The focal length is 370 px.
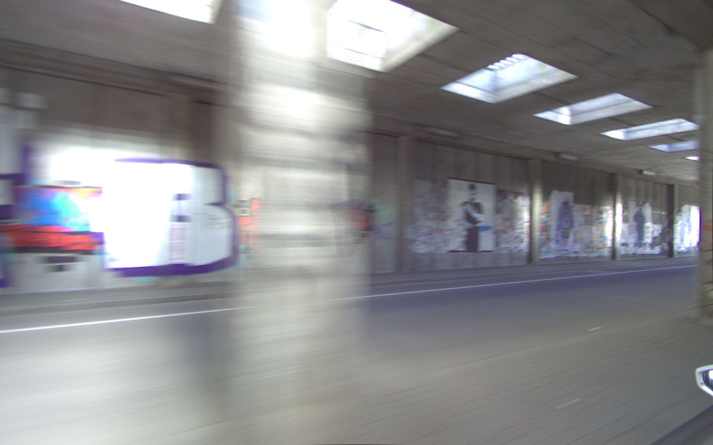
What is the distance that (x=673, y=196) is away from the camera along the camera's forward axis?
78.3 feet

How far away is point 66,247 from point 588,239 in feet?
69.6

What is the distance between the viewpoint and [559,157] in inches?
670

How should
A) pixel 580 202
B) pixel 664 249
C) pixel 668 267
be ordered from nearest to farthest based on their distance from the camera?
pixel 668 267, pixel 580 202, pixel 664 249

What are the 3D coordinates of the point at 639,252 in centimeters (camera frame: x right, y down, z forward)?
(1670, 155, 2177)

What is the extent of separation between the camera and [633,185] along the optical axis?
21323mm

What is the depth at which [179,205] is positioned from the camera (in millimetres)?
8939

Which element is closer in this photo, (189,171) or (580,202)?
(189,171)

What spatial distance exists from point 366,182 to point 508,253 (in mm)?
7671

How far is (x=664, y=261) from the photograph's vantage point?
723 inches

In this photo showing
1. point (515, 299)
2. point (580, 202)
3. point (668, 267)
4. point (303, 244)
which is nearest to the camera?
point (303, 244)

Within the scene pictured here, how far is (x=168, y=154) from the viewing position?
8.83 m

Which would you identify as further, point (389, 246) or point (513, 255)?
point (513, 255)

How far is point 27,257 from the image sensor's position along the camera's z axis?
25.2ft

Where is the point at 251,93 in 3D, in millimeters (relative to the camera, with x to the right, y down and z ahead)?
(-493, -582, 1683)

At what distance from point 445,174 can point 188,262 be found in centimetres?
923

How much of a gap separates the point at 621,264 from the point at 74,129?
20070mm

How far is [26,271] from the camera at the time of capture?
301 inches

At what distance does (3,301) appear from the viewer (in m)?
6.68

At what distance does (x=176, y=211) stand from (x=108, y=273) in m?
1.99

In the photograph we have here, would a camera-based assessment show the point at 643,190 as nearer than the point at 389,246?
No

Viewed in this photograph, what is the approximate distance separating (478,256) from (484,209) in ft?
6.05

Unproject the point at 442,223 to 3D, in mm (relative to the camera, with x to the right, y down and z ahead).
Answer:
(3097, -49, 13662)
